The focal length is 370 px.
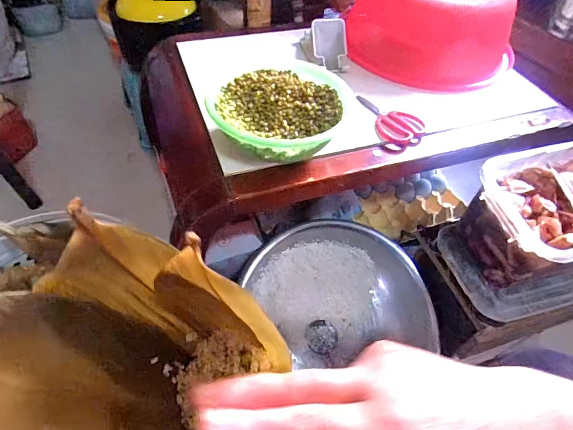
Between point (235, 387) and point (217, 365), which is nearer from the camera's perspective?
point (235, 387)

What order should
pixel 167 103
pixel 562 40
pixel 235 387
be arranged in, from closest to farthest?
pixel 235 387, pixel 167 103, pixel 562 40

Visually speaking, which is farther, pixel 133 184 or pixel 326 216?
pixel 133 184

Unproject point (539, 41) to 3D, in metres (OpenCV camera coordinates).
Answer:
(0.814, -0.559, 1.193)

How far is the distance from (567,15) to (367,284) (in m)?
1.141

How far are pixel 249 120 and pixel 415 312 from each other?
1.649 feet

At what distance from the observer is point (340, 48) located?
714 mm

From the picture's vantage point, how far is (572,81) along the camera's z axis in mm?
1180

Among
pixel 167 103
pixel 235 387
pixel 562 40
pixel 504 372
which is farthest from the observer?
pixel 562 40

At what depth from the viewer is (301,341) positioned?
775 millimetres

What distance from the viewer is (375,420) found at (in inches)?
6.10

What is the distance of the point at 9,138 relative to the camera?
104.1 centimetres

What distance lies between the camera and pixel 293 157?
505 mm

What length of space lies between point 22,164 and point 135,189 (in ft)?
1.138

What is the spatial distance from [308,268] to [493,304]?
0.349 m

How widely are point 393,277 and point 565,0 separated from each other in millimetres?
1142

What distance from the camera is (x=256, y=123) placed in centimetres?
55.7

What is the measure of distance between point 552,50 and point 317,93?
1.070m

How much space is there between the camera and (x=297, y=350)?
0.771 meters

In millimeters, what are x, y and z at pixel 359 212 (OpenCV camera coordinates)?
(176, -5, 900)

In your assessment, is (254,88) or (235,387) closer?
(235,387)

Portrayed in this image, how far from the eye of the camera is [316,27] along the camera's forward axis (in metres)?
0.699

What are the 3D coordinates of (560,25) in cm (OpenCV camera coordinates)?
(89.4, -61.9, 121.1)
